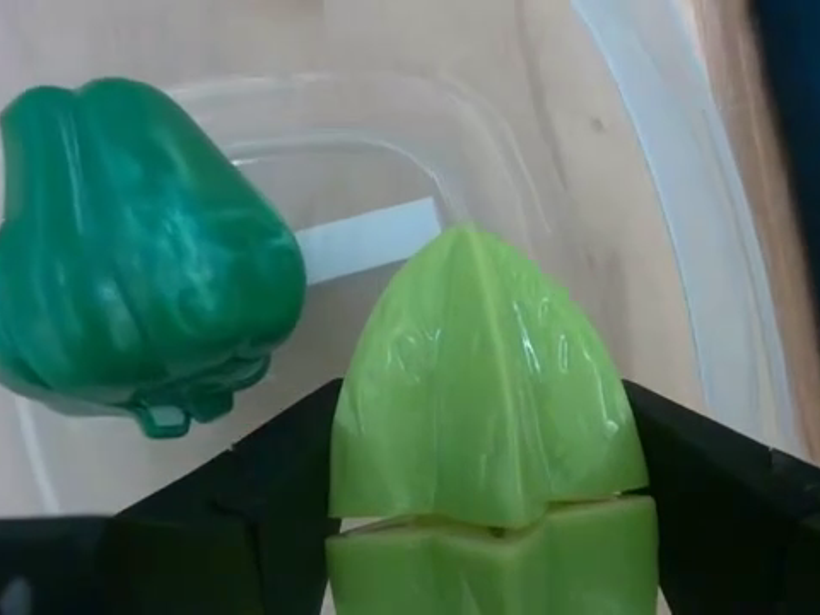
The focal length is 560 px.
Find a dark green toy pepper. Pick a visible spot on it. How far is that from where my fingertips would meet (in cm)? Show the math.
Where the fingertips would meet: at (488, 409), depth ~ 11.0 cm
Dark green toy pepper: at (142, 279), depth ~ 7.5 cm
Ahead = object depth - fingertip depth = 7.5 - 11.0 = -3.5 cm
Right of the fingertips ~ -5.0 cm
Down from the fingertips ~ -2.4 cm
Straight-line distance = sqrt(ahead**2 + right**2 + down**2) = sqrt((-3.5)**2 + (-5.0)**2 + (-2.4)**2) = 6.6 cm
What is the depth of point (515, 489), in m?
0.07
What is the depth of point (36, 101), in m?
0.08
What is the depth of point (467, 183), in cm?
11.7
